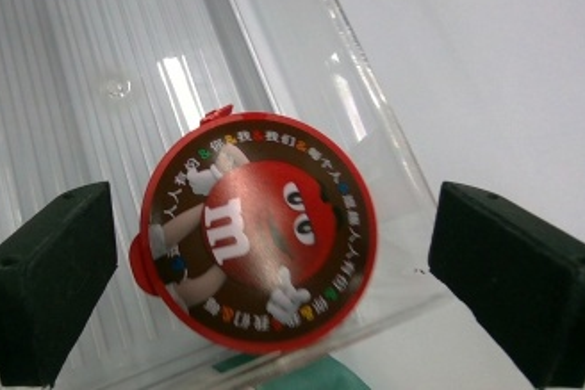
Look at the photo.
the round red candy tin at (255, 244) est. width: 6.2 centimeters
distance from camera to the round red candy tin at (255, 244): 9.7 centimeters
